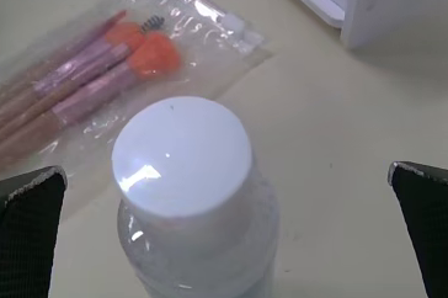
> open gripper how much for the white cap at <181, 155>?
Roughly 2.1 cm
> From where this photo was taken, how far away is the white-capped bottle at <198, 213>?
Roughly 7.1 cm
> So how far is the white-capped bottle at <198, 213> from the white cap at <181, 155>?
Roughly 1.0 cm
